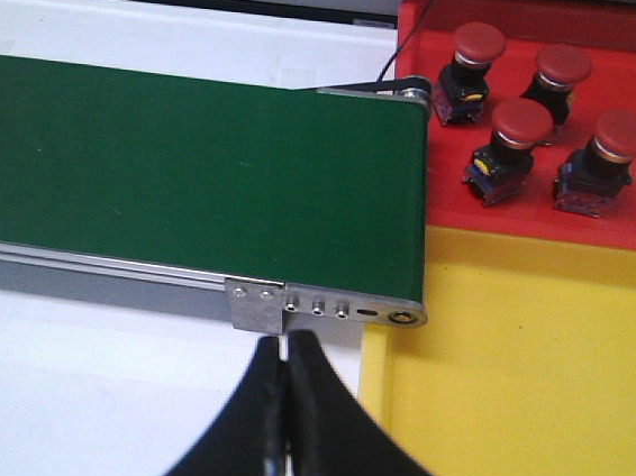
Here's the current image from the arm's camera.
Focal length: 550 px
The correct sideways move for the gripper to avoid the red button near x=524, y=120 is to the left.
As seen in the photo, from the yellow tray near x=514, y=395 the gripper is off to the left.
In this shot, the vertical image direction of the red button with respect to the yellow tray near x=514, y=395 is up.
